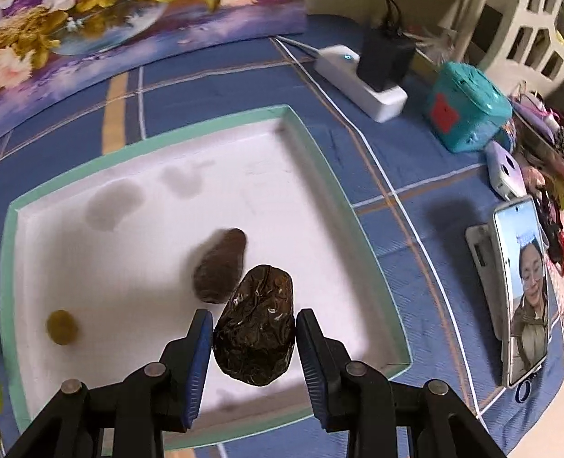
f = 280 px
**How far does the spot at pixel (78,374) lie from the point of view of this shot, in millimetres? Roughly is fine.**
About 149 millimeters

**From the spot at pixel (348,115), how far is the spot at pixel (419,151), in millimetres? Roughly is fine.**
About 84 millimeters

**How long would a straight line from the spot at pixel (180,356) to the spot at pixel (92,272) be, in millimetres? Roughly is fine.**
About 159 millimeters

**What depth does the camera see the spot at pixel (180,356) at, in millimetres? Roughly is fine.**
About 79 millimeters

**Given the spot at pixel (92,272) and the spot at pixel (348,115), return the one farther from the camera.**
The spot at pixel (348,115)

